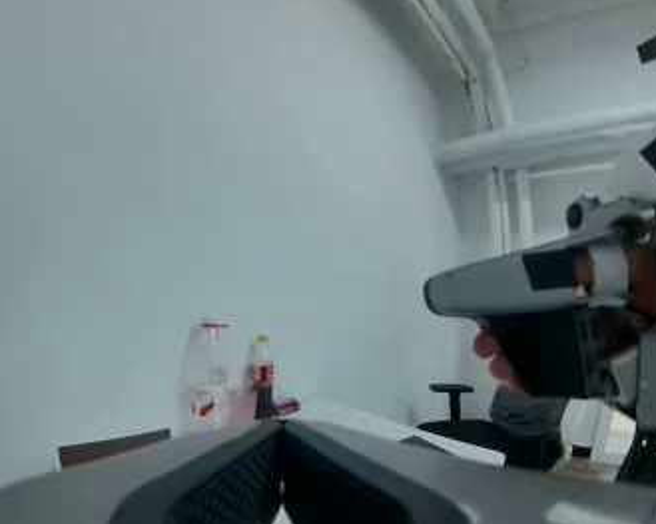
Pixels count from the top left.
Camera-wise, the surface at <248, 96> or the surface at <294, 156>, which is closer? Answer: The surface at <248, 96>
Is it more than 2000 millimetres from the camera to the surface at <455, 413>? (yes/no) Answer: No
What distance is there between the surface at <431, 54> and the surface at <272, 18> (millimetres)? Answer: 1617 millimetres
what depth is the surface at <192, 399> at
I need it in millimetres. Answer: 580 millimetres
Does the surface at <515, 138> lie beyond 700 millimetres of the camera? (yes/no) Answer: Yes
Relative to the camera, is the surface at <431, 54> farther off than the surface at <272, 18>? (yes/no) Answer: Yes
